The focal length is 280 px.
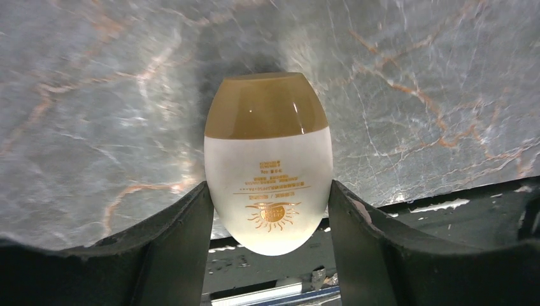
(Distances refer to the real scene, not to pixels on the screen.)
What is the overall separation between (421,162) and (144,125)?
0.576 feet

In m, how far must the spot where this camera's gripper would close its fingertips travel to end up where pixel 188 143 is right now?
0.054

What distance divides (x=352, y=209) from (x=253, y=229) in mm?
49

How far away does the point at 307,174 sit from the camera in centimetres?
12.4

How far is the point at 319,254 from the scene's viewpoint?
0.204m

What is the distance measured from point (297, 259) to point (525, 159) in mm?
180

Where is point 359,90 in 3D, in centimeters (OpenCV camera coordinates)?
(4.9, -3.7, 16.0)

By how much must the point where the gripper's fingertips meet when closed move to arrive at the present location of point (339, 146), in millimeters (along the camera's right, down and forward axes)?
(43, -23, 23)

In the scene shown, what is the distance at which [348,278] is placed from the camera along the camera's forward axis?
0.096 meters

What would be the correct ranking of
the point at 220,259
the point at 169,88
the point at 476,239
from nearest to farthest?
the point at 169,88
the point at 220,259
the point at 476,239

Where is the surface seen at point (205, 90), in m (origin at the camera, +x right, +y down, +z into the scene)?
(-0.037, -0.034, 0.148)

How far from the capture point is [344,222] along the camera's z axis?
0.320ft

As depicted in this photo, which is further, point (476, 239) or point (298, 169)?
point (476, 239)

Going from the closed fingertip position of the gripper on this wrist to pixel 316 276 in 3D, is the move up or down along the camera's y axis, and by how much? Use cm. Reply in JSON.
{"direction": "down", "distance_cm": 7.5}

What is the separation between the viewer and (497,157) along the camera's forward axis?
19.2 centimetres

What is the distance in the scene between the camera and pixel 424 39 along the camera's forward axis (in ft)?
0.504

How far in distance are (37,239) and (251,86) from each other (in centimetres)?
16.7

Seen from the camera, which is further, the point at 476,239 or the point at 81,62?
the point at 476,239

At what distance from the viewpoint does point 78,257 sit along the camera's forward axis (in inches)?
1.64

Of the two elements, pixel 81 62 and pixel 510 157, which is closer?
pixel 81 62

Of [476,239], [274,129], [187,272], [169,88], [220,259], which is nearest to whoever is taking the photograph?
[187,272]

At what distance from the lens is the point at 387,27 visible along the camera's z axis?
0.148 metres

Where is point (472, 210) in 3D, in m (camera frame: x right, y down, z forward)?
(0.151, 0.043, 0.208)

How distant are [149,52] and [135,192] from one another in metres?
0.082

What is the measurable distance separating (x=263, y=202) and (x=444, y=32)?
13.8cm

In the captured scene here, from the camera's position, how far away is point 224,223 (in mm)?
135

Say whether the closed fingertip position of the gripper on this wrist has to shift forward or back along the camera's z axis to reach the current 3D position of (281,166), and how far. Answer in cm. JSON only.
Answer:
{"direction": "back", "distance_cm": 2.9}
